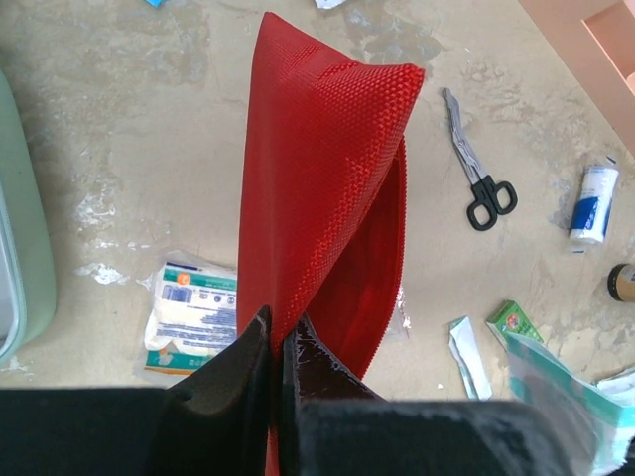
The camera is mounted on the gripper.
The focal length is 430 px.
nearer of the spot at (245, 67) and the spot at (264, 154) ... the spot at (264, 154)
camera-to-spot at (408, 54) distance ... 41 cm
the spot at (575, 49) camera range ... 45 cm
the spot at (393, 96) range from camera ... 9 cm
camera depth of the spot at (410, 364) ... 42 cm
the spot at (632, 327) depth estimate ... 51 cm
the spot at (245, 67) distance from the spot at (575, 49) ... 35 cm
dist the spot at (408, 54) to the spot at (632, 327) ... 42 cm
